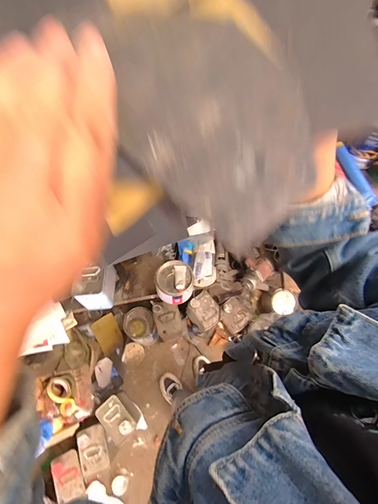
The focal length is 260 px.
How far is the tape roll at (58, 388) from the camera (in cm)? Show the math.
Opposite edges: (59, 377), (59, 403)
Physical size ≈ 10.5 cm
Apparent size = 403 - 377 = 26 px
Depth = focal length · physical size / apparent size = 260 · 10.5 / 26 = 105.0 cm
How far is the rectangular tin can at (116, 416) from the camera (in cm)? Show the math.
Opposite edges: (104, 401), (133, 432)
Physical size ≈ 19.2 cm
Apparent size = √((133 - 104)² + (432 - 401)²) = 42 px
Depth = focal length · physical size / apparent size = 260 · 19.2 / 42 = 118.9 cm
